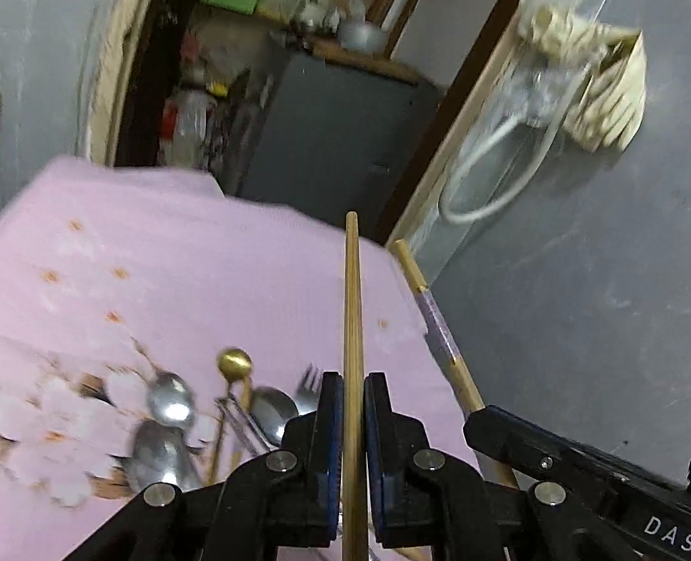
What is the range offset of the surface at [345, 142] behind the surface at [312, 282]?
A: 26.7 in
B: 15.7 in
A

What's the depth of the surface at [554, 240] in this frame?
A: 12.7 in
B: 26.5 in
B

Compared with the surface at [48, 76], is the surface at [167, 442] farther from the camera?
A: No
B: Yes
A

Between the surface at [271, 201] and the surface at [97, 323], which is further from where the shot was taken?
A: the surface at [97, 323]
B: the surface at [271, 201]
B

